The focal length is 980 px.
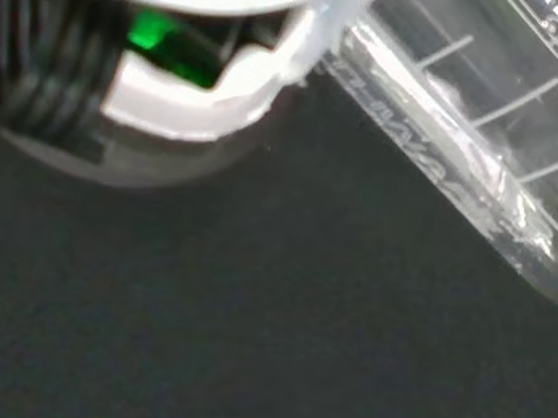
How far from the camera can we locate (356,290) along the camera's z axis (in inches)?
10.47

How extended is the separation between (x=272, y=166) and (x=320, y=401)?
0.064m

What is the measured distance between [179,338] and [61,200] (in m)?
0.044

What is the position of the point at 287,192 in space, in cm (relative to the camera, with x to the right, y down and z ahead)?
(0.2, -0.5, 26.2)

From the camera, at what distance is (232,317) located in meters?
0.254

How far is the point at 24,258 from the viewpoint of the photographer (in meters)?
0.238

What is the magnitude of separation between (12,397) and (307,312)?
0.249 ft

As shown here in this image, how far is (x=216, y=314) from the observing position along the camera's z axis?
25.2 cm

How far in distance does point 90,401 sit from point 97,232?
0.041 metres

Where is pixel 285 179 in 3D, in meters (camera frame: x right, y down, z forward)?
(0.002, -0.008, 0.262)

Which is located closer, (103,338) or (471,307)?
(103,338)

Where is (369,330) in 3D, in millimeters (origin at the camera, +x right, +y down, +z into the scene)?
(24, 33, 266)

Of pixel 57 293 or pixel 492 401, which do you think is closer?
pixel 57 293

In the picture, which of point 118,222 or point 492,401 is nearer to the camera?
point 118,222

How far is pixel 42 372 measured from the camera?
0.777ft

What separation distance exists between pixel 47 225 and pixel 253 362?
0.202ft

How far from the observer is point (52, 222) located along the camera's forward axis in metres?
0.241

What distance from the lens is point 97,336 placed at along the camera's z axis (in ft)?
0.794

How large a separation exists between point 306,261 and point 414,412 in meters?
0.052

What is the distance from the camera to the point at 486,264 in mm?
281

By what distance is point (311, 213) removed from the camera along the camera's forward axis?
264 millimetres
